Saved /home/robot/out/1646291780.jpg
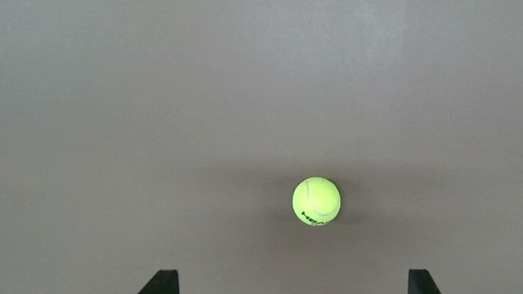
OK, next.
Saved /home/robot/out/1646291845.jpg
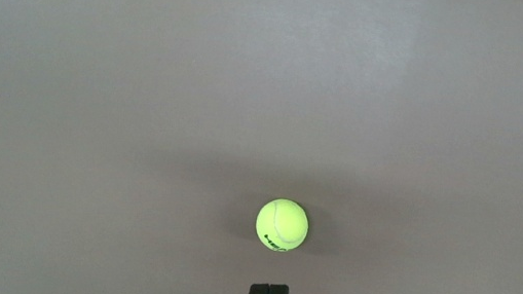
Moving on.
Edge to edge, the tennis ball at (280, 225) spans 0.07 m.
